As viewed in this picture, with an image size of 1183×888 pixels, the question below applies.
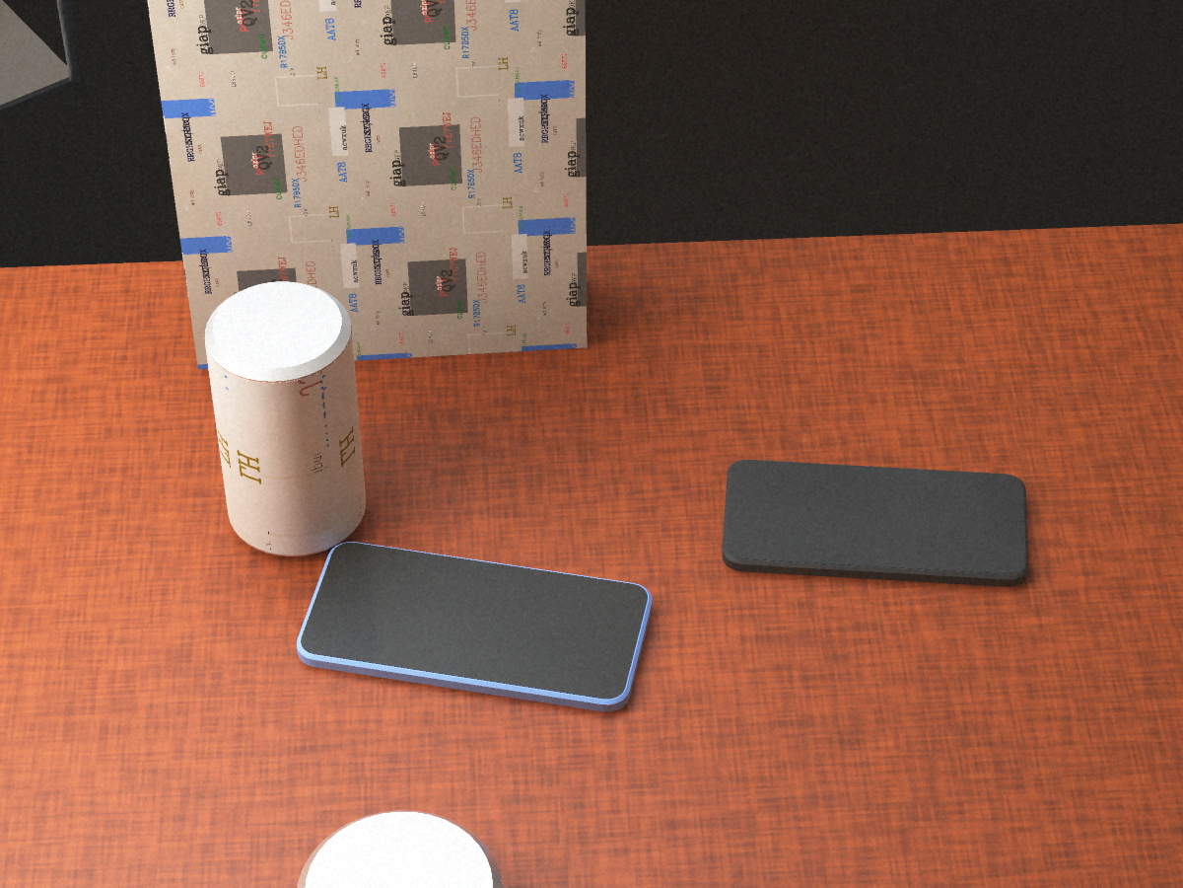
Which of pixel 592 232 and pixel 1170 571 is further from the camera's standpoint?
pixel 592 232

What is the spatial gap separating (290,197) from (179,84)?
0.276ft

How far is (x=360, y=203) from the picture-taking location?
1.362 metres

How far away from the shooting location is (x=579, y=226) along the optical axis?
1.383 metres

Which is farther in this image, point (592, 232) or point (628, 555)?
point (592, 232)

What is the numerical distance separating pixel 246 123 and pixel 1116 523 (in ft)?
1.490

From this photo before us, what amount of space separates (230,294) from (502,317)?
0.136 meters

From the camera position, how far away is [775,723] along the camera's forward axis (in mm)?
1266

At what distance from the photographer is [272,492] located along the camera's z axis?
1304 mm

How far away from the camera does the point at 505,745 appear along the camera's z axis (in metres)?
1.258

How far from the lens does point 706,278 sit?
1479 millimetres

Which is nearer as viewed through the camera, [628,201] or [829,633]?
[829,633]

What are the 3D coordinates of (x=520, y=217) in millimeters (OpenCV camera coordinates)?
(-35, -110, 1376)

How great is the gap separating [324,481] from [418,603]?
0.233 feet

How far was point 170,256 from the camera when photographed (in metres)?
2.563

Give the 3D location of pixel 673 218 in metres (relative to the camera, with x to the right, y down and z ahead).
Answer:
(0.076, -0.207, 2.598)

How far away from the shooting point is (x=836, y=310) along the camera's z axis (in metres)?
1.461
